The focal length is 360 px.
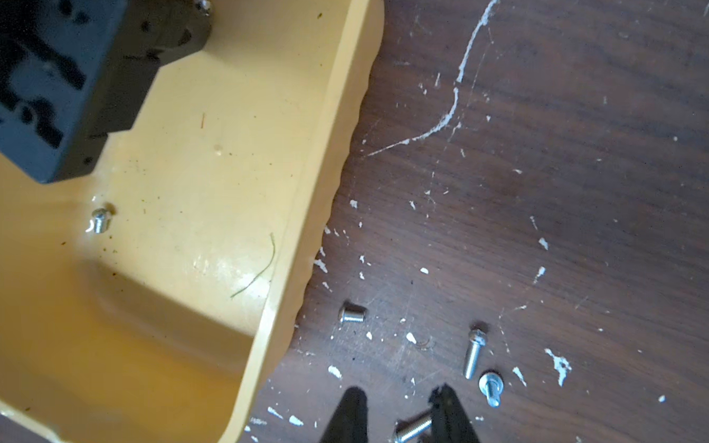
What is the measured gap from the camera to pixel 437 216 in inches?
7.00

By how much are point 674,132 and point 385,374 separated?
0.586ft

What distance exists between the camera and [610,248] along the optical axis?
158 millimetres

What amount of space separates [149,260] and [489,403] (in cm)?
20.0

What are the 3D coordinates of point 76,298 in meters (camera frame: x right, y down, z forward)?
(-0.157, 0.041, 0.224)

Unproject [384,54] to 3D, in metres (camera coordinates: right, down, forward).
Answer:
(0.016, -0.079, 0.177)

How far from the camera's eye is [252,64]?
193 mm

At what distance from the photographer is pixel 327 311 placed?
199 mm

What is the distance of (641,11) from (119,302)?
311 millimetres

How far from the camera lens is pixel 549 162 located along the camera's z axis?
0.162 metres

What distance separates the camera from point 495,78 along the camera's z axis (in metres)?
0.164

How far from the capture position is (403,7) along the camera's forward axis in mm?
172

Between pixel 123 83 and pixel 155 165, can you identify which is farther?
pixel 155 165

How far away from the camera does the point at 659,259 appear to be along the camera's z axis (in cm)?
15.3

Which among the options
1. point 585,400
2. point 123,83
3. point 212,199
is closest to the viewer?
point 123,83

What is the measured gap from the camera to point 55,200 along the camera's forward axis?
0.695 feet

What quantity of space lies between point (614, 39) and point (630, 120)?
35 millimetres

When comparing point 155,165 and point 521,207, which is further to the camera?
point 155,165

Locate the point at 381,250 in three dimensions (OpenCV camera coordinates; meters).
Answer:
(0.016, 0.014, 0.187)

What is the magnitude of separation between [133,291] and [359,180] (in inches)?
5.92

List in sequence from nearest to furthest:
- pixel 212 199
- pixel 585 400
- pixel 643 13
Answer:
pixel 643 13
pixel 585 400
pixel 212 199

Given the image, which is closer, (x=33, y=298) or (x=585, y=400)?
(x=585, y=400)

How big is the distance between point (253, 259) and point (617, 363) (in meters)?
0.194
